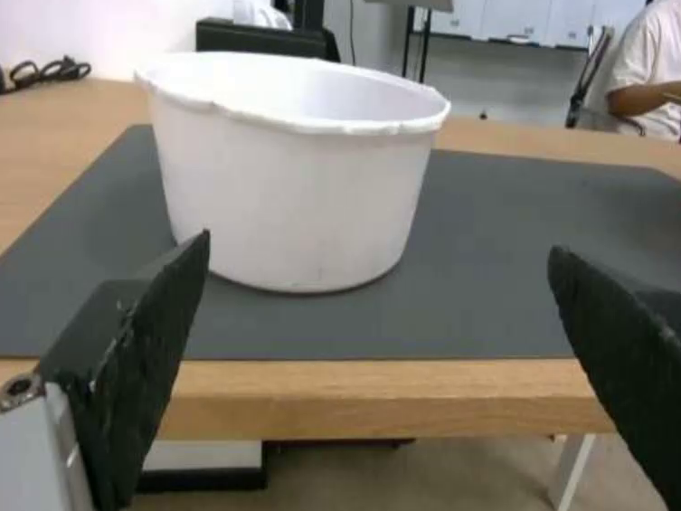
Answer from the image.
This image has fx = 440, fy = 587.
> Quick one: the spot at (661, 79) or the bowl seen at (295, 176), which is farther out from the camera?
The spot at (661, 79), I'd say.
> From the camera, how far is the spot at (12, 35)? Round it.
76 centimeters from the camera.
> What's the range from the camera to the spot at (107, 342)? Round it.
Its depth is about 8 centimeters.
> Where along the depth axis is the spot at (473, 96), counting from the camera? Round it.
I'd say 319 centimeters.
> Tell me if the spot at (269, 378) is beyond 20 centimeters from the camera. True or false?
True.
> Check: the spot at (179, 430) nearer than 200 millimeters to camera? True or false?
False.
